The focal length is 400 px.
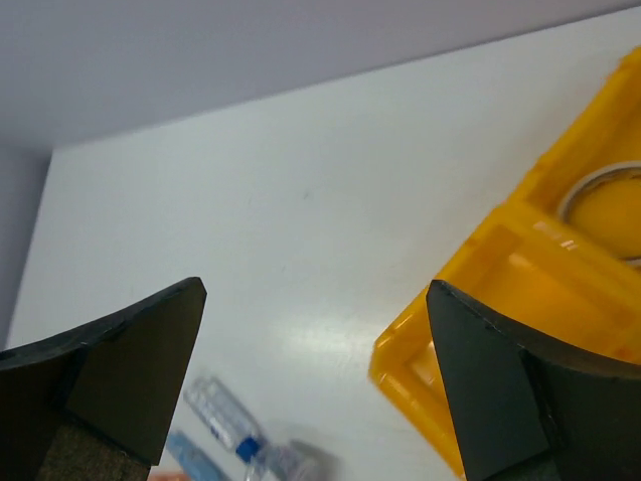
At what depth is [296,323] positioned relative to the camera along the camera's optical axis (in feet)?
1.399

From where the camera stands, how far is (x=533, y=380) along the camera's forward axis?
0.072 meters

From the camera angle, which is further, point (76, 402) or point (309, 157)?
point (309, 157)

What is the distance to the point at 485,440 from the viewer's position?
94 millimetres

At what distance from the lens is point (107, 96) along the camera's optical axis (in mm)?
562

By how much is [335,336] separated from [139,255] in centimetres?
33.5

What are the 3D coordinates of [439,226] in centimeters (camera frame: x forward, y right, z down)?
(37.8, 11.4, -1.3)

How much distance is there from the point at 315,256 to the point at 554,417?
1.223ft

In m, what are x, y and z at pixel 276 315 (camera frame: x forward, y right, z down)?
(0.441, -0.049, 0.083)

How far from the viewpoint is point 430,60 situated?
0.426 meters

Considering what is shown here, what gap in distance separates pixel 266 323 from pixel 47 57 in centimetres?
42.2

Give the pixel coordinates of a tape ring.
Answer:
(592,179)

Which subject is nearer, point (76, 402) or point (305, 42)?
point (76, 402)

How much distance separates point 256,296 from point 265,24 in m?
0.293

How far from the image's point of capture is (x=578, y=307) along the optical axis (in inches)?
12.09

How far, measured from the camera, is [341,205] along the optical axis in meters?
0.434

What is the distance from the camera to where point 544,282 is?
32.2 centimetres
